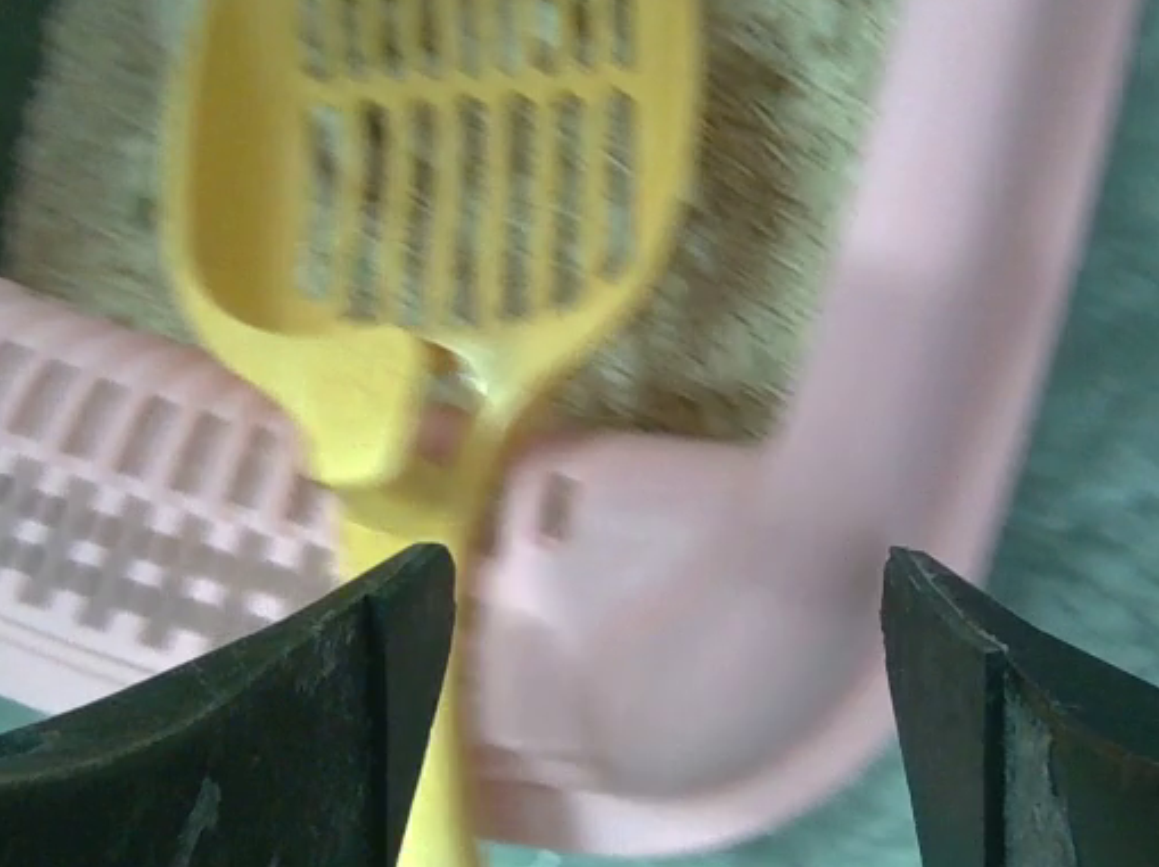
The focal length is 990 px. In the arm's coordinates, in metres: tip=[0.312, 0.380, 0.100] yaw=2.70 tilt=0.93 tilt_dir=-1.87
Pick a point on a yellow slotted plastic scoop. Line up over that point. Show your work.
Yellow slotted plastic scoop: at (433, 101)
Where the gripper would land: (687, 565)
Gap right in the picture ≈ -0.066 m
Gap up in the picture ≈ 0.099 m
Picture right, in the arm's axes = (cos(yaw), sin(yaw)) = (cos(2.70), sin(2.70)) = (-0.904, 0.427)
Picture up, in the arm's axes = (-sin(yaw), cos(yaw)) = (-0.427, -0.904)
Move = gap right × picture right + gap up × picture up = -0.066 × (-0.904, 0.427) + 0.099 × (-0.427, -0.904) = (0.017, -0.118) m
New position = tip + move = (0.312, 0.380) + (0.017, -0.118) = (0.329, 0.262) m
Length of the move = √(0.017² + (-0.118)²) = 0.119 m
Lined up before moving (within 0.02 m)? 0.119 ≥ 0.02, so no
